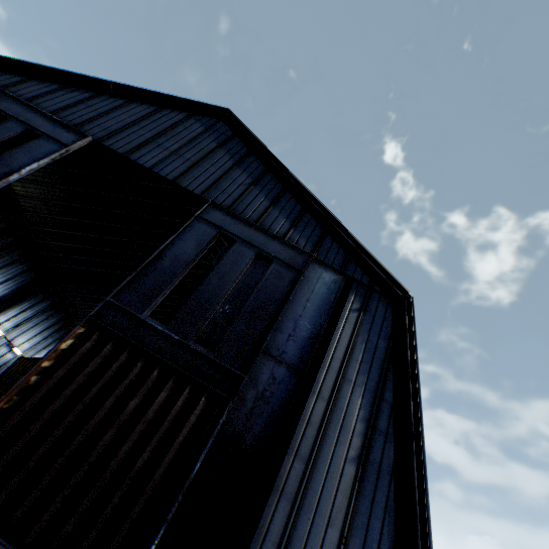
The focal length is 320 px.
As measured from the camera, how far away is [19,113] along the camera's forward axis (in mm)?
13123

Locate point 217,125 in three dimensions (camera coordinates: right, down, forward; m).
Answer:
(-2.87, -7.54, 16.39)

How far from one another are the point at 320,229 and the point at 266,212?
2.37m

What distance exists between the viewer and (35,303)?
94.0ft

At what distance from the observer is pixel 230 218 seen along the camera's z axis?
41.0ft

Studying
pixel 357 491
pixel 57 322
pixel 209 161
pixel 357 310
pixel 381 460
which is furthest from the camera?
pixel 57 322

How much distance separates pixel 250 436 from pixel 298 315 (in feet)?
13.1

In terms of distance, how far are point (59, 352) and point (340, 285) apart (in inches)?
352

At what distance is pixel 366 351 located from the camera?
10.6m

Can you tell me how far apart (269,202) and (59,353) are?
30.3 ft

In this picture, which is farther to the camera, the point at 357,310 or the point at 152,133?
the point at 152,133

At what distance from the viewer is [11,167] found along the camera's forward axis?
1140 centimetres

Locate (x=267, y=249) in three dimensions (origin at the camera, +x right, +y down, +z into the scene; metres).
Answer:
(-0.23, -0.92, 12.01)

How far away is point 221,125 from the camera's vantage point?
54.1ft

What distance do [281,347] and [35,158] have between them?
36.7 feet

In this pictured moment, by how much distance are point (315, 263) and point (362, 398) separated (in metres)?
5.04

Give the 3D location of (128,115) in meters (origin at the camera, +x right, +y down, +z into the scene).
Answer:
(-6.76, -7.38, 15.08)

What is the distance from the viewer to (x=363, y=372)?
400 inches

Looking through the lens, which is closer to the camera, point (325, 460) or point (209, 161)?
point (325, 460)

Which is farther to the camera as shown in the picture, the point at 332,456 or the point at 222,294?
the point at 222,294

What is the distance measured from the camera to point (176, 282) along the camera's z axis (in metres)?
10.2

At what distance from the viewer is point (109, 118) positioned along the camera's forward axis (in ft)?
47.9

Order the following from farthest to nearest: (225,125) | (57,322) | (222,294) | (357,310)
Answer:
(57,322) → (225,125) → (357,310) → (222,294)
